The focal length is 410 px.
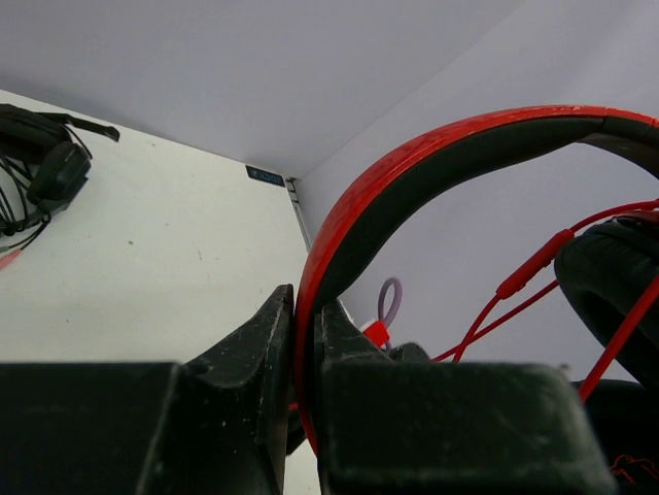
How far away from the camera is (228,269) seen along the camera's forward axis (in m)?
0.685

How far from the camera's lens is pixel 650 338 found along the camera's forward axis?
0.442ft

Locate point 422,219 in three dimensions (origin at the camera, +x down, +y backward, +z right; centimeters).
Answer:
(-6.3, -79.3, 19.8)

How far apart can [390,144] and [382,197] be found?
2.556 ft

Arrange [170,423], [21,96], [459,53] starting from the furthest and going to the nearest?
[459,53] > [21,96] > [170,423]

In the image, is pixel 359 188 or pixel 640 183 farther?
pixel 640 183

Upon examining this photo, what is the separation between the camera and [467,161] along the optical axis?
109 mm

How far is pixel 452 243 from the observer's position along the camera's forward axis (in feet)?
2.469

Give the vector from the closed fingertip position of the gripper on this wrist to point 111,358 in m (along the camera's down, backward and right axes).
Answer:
(0.112, -0.334, -0.248)

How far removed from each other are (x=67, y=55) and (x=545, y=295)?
2.560ft

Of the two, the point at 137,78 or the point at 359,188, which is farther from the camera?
the point at 137,78

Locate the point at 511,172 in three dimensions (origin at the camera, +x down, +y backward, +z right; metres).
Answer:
(-0.136, -0.696, 0.328)

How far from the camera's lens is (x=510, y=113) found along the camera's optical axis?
0.107 m

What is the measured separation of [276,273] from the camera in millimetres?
768

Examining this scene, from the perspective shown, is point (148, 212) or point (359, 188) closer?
point (359, 188)

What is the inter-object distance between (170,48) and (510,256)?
2.051 feet

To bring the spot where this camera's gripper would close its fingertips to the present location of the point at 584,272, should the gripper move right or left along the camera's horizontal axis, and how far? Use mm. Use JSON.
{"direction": "right", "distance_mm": 99}

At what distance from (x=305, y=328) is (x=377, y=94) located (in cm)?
76.6

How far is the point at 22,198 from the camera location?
47.5 centimetres

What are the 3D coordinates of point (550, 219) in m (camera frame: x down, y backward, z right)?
(-0.052, -0.653, 0.372)

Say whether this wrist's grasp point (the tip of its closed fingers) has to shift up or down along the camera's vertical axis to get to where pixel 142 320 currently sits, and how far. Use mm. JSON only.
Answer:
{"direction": "down", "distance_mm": 74}

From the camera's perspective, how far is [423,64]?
0.758m

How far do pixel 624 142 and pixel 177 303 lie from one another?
0.563 meters

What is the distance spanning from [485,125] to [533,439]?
0.305 feet

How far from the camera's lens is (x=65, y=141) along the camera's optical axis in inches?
19.07

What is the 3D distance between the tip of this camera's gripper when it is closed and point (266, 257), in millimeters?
628

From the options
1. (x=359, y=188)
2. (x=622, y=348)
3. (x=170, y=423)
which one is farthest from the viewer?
(x=622, y=348)
